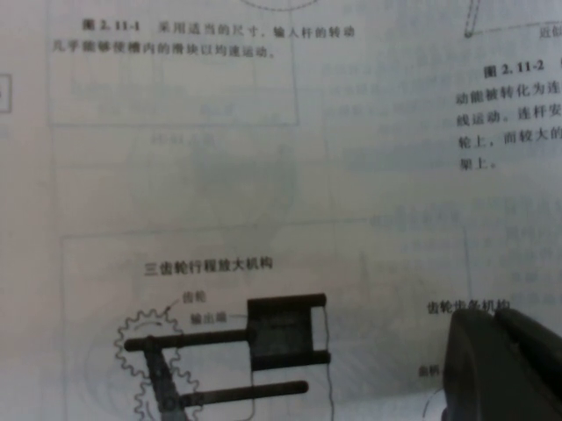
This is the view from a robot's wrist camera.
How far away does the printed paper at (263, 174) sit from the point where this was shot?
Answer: 12.1 cm or so.
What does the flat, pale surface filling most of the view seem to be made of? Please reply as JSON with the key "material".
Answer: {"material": "paper"}
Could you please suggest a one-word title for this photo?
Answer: Mechanisms
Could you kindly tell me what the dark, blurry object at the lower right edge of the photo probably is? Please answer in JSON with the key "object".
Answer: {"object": "gripper finger"}
